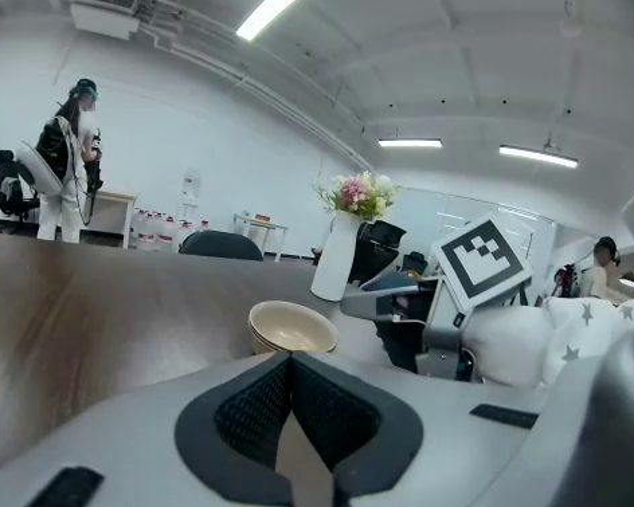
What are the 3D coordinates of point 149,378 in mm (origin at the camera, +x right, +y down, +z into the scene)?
(-158, 125, 138)

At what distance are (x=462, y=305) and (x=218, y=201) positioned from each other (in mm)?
3263

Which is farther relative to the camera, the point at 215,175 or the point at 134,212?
the point at 215,175

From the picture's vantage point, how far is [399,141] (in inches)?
130.52

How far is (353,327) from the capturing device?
1.373 ft

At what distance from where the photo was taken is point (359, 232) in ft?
5.365

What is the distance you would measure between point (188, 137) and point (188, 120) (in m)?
0.262

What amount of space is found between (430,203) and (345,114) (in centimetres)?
257.1

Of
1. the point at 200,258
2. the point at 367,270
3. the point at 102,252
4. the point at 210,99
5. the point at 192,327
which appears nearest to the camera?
the point at 192,327

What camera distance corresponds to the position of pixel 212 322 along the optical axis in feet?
0.896

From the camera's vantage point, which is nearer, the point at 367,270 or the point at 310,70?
the point at 367,270

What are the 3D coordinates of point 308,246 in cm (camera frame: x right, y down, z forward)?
(-18.6, -16.2, 441.5)

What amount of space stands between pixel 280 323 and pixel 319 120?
4.308 m

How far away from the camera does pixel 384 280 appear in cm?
111.7

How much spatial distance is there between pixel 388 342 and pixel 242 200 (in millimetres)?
3328

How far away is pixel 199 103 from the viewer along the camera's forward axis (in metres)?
2.225

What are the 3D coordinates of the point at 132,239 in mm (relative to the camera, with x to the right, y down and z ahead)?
(-2385, -188, 1997)

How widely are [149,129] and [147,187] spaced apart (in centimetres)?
79.8

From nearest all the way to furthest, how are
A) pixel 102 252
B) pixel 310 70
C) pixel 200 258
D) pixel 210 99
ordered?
pixel 102 252, pixel 200 258, pixel 210 99, pixel 310 70

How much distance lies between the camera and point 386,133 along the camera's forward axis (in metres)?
4.313

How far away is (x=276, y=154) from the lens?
336.1 centimetres

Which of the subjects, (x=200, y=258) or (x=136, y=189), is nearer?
(x=200, y=258)

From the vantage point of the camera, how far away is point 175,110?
6.654 ft
